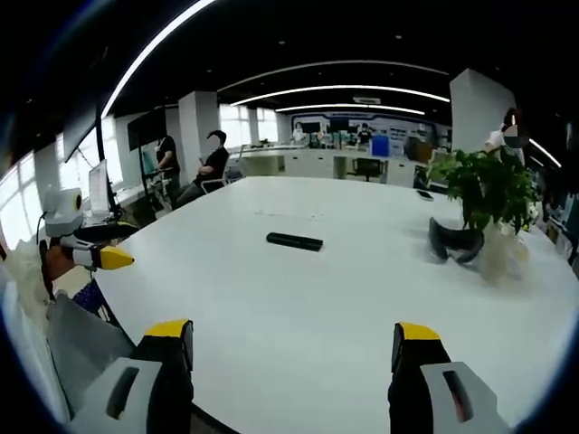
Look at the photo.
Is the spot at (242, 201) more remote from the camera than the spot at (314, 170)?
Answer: no
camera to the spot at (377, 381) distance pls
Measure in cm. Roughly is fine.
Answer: Looking through the camera, the spot at (377, 381) is about 17 centimetres away.
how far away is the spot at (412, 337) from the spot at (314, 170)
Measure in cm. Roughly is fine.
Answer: In the real scene, the spot at (314, 170) and the spot at (412, 337) are separated by 273 centimetres, point to point.
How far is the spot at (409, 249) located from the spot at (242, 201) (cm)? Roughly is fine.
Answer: distance from the spot at (409, 249) to the spot at (242, 201) is roughly 70 centimetres
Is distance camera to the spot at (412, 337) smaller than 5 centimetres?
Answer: no
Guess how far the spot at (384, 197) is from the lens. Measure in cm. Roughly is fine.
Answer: Along the camera's viewing axis, the spot at (384, 197) is 79 centimetres out.
